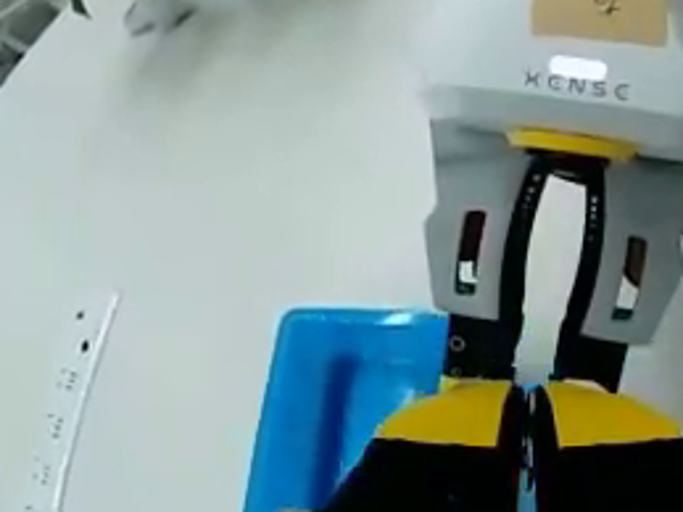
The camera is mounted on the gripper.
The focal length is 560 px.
Query: Please give distance of the spot at (367, 112) from the container at (328, 418).
Result: 25.3 cm.
Query: Depth check: which is nearer the camera, the spot at (291, 468) or the spot at (431, 238)?
Result: The spot at (431, 238).
Query: For the log: distance between the spot at (291, 468) and the spot at (570, 378)?
Result: 17.8 cm.
